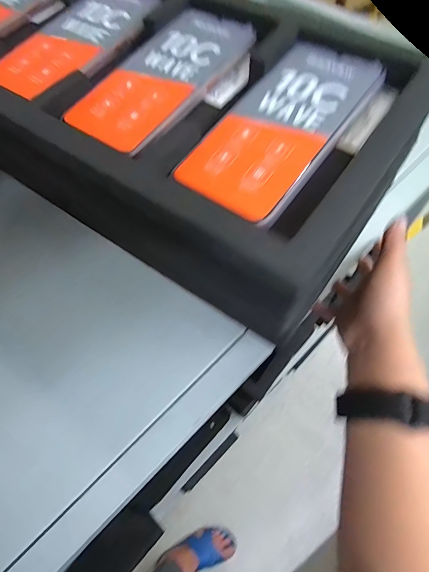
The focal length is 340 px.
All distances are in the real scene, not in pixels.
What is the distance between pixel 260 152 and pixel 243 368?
0.686 ft

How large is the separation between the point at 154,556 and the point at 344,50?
4.355ft

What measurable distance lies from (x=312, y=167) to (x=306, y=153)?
0.035 ft

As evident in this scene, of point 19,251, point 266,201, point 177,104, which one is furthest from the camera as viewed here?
point 19,251

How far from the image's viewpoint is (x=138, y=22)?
0.310 m

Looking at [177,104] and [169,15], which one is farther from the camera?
[169,15]

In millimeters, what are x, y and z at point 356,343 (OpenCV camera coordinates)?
(119, 48, 284)

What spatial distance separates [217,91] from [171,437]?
310 mm

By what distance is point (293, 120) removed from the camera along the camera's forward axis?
0.802 feet

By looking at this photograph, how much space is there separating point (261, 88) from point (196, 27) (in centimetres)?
10.5

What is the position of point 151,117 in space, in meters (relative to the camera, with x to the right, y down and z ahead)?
(-0.047, -0.127, 0.256)

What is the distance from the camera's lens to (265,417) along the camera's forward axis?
121.9 cm

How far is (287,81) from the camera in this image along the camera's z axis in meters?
0.260

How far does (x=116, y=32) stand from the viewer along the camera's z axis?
12.32 inches

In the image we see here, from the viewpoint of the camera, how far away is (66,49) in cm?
30.5

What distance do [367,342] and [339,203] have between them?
0.113 metres

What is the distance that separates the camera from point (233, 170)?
0.228 meters

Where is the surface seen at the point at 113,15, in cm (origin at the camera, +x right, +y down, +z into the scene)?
(-9.5, -25.5, 32.1)

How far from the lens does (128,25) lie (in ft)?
1.024

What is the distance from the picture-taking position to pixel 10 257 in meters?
0.487

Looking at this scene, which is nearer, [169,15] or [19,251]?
[169,15]

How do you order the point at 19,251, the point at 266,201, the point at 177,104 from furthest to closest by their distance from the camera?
the point at 19,251, the point at 177,104, the point at 266,201

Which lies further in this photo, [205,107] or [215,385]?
[215,385]
